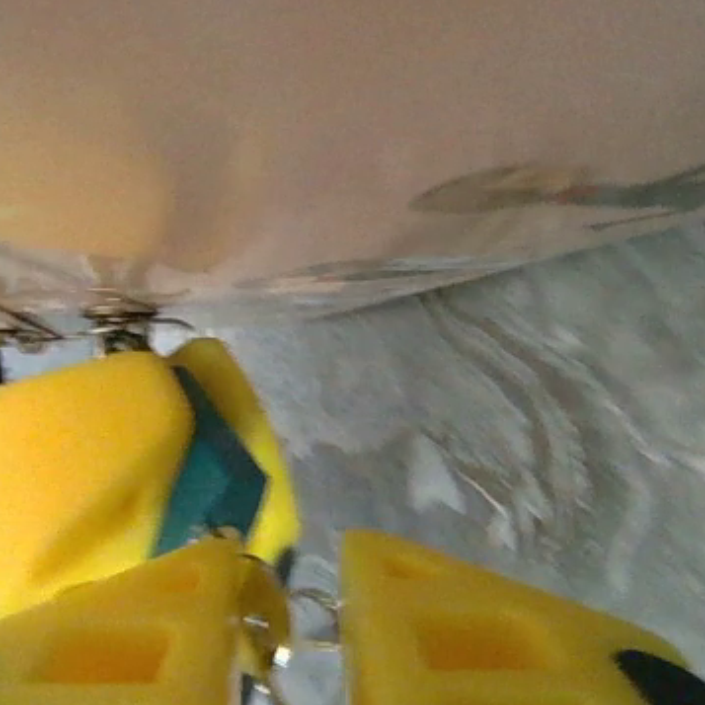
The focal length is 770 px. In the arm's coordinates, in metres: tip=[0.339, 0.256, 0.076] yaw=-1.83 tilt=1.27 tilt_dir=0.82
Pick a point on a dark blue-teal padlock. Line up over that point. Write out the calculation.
Dark blue-teal padlock: at (220, 469)
Where the gripper would land: (674, 518)
Offset right in the picture ≈ -0.006 m
Offset up in the picture ≈ 0.012 m
Picture right, in the arm's axes = (cos(yaw), sin(yaw)) = (cos(-1.83), sin(-1.83)) = (-0.256, -0.967)
Picture up, in the arm's axes = (-sin(yaw), cos(yaw)) = (0.967, -0.256)
Move = offset right · picture right + offset up · picture up = -0.006 · (-0.256, -0.967) + 0.012 · (0.967, -0.256) = (0.013, 0.003) m
Target = tip + move = (0.339, 0.256) + (0.013, 0.003) = (0.352, 0.259) m
Distance to move = √(0.013² + 0.003²) = 0.013 m
Lined up to begin with (within 0.02 m)? 0.013 < 0.02, so yes
